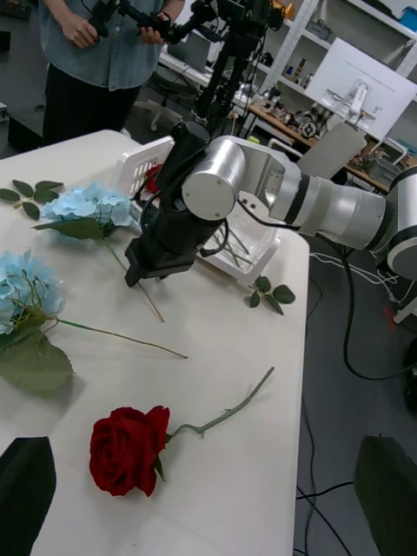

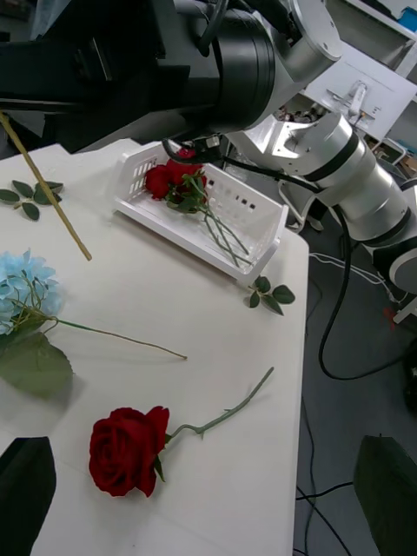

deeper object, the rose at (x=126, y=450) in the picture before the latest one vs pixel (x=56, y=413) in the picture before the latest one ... pixel (x=56, y=413) in the picture before the latest one
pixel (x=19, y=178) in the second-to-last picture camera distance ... 68.4 cm
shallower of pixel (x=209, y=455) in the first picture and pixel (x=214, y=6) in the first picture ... pixel (x=209, y=455) in the first picture
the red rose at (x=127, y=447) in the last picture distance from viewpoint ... 33.4 cm
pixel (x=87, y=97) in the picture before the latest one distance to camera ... 126.1 cm
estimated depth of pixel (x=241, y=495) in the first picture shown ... 41.0 cm
